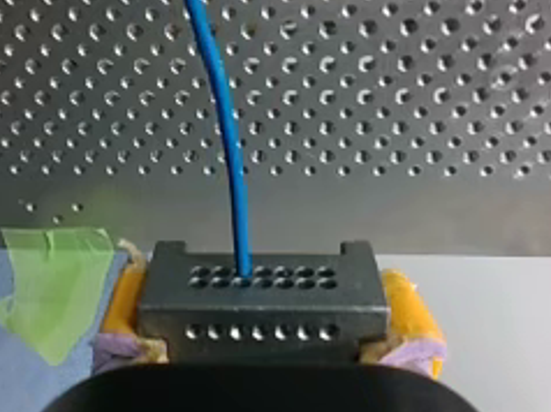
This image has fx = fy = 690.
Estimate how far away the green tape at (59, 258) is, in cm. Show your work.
Real size ~ 8.3 cm
Opposite edges: (41, 355), (60, 230)
Apparent size = sqrt((60 - 41)**2 + (355 - 230)**2) = 126 px
Distance from the camera = focal length * real size / apparent size = 690 * 8.3 / 126 = 45.5 cm
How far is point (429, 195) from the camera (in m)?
0.417
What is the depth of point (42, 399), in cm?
60.7
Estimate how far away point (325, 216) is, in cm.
43.3
